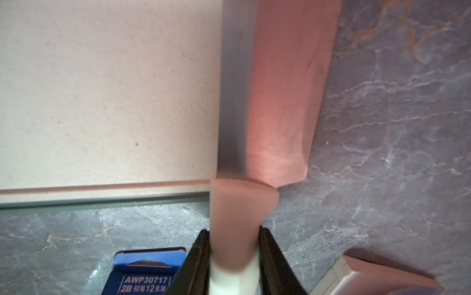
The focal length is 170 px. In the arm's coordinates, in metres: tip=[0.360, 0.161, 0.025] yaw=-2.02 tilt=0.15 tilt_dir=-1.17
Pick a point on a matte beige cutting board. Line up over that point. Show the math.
Matte beige cutting board: at (110, 69)
Where the gripper would land: (233, 239)
Offset right in the picture: about -0.050 m
Offset up in the picture: about 0.083 m
Picture right, in the arm's axes = (cos(yaw), sin(yaw)) = (cos(-2.02), sin(-2.02)) = (-0.434, -0.901)
Picture up, in the arm's axes = (-sin(yaw), cos(yaw)) = (0.901, -0.434)
Move = offset right * picture right + offset up * picture up = -0.050 * (-0.434, -0.901) + 0.083 * (0.901, -0.434) = (0.096, 0.009) m
New position = tip + move = (0.360, 0.161) + (0.096, 0.009) = (0.456, 0.170) m
Distance to move = sqrt(0.096^2 + 0.009^2) = 0.096 m
Already lined up (within 0.02 m)? 0.096 >= 0.02, so no
